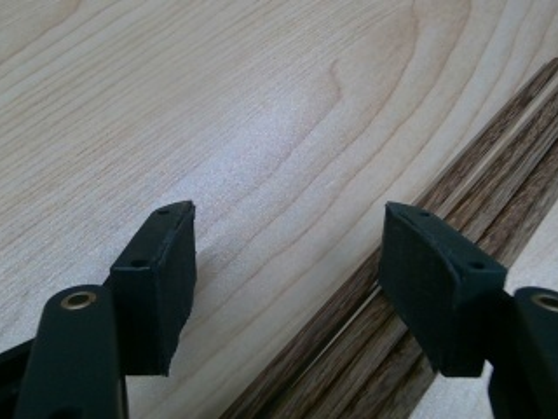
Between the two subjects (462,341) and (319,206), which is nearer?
(462,341)

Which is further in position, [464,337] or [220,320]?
[220,320]

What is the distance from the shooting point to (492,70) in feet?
0.506

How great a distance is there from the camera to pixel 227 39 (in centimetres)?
14.7

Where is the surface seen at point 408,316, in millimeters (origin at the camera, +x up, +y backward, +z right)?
(-23, -84, 28)

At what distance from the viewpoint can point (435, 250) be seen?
0.244ft

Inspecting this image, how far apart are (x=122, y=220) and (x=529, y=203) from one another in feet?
0.424

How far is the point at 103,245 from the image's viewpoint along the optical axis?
0.359 ft

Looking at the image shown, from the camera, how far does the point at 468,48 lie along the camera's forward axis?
0.158 metres

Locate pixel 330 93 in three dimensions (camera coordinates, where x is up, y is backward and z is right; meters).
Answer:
(0.043, -0.141, 0.019)

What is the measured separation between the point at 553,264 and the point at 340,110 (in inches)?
3.28

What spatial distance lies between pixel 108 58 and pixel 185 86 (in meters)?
0.032

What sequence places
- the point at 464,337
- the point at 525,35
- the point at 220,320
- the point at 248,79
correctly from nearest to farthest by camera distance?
the point at 464,337
the point at 220,320
the point at 248,79
the point at 525,35

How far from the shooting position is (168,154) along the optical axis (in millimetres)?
124

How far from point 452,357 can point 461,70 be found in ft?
0.399

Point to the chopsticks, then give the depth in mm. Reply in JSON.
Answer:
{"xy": [501, 124], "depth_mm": 140}

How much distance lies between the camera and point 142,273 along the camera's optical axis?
6.5cm

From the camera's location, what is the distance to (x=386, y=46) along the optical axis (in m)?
0.154
